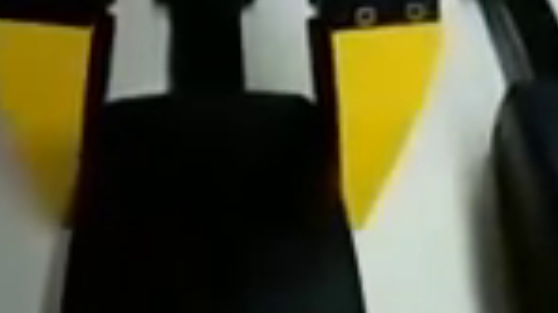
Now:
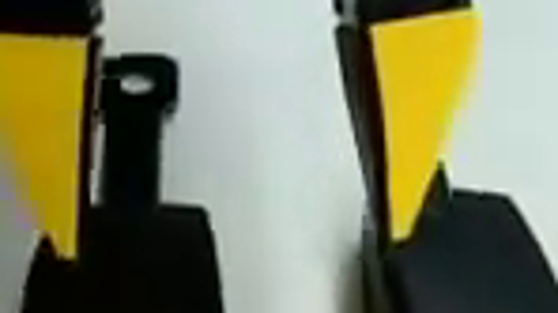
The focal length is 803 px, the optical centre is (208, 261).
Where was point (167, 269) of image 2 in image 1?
[269, 176]
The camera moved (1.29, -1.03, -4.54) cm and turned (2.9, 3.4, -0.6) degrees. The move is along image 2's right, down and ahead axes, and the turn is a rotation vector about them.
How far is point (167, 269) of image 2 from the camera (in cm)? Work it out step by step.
Match in image 1: (269, 176)
Lens distortion: small
Without the rotation = (269, 176) rotated by (-2.9, -3.4, 0.6) degrees = (222, 217)
Parallax in x = 222 − 167 = 55 px
Pixels from centre = 222 − 208 = 14 px
Depth = (focal length × move right − pixels from centre × move ahead) / parallax = (803 × 1.29 − 14 × (-4.54)) / 55 = (1035.87 − (-63.56)) / 55 = 1099.43 / 55 = 20.0 cm
